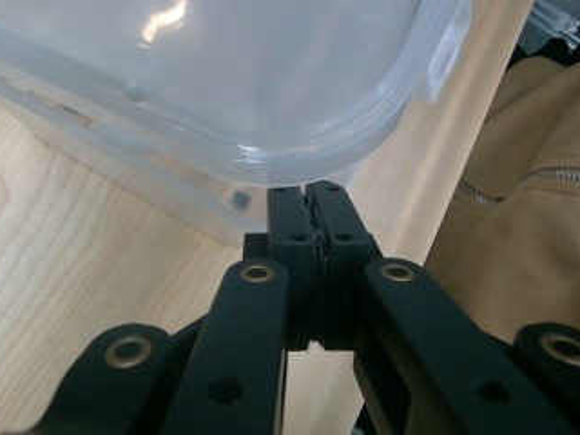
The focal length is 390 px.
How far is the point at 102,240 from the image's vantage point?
227 millimetres

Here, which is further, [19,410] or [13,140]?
[13,140]

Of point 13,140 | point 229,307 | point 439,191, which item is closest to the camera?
point 229,307

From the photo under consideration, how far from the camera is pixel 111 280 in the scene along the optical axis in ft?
0.735

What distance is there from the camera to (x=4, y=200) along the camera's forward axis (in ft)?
0.720

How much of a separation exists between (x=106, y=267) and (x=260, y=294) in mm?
184

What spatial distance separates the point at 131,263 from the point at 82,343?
51 mm

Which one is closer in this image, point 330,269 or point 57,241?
point 330,269

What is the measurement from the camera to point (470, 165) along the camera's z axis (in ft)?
1.027

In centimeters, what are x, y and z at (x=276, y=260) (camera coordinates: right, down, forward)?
(-0.3, 0.9, 8.7)

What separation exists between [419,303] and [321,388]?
19.2 centimetres

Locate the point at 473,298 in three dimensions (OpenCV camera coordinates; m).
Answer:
(0.116, 0.051, 0.253)

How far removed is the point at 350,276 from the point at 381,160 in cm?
20.2

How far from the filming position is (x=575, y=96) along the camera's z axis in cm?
31.2

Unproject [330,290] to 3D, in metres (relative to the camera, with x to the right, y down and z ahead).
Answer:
(0.009, 0.016, 0.087)

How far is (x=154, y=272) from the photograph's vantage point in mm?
230

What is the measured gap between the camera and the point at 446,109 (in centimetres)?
29.4

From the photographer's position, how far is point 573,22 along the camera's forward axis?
1.243 metres

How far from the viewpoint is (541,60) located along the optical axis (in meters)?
0.404

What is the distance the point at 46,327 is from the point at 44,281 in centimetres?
2.5

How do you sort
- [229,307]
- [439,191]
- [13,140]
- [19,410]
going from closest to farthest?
[229,307], [19,410], [13,140], [439,191]

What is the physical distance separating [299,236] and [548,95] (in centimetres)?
33.2

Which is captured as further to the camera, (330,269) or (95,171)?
(95,171)
